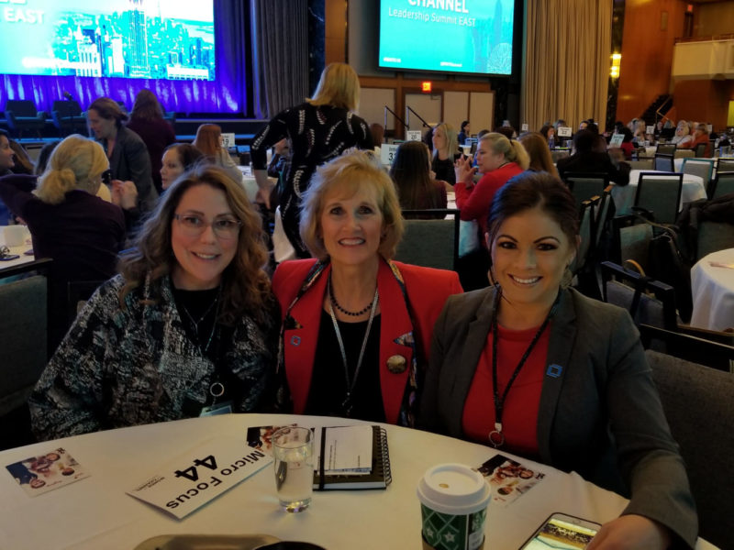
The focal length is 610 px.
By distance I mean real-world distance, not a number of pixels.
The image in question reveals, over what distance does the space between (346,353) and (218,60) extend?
10261mm

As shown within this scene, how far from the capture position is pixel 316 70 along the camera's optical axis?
36.3 ft

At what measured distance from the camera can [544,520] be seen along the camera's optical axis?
3.37 feet

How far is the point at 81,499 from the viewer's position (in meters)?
1.08

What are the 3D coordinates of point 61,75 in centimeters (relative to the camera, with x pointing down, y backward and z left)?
(-314, -953, 481)

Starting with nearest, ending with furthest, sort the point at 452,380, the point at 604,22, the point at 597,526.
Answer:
the point at 597,526 → the point at 452,380 → the point at 604,22

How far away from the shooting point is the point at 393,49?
37.1 ft

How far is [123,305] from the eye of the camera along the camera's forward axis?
1.58 m

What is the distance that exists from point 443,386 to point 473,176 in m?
3.77

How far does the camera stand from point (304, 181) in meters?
3.59

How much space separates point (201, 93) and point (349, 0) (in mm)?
3127

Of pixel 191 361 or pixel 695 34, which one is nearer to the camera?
pixel 191 361

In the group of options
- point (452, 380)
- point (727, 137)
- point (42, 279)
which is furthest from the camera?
point (727, 137)

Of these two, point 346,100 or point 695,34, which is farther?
point 695,34

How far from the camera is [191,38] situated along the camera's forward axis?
10.4 m

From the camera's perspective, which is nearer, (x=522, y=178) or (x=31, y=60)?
(x=522, y=178)

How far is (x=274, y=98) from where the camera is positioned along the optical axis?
35.8 feet

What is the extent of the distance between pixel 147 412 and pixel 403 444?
733mm

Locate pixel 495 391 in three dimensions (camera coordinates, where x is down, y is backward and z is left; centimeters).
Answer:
(26, -138, -29)

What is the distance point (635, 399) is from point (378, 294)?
0.74 meters

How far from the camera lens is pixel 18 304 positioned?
6.15ft

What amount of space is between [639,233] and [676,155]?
7564 millimetres

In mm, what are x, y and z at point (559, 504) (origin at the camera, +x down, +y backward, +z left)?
(402, -1070, -336)
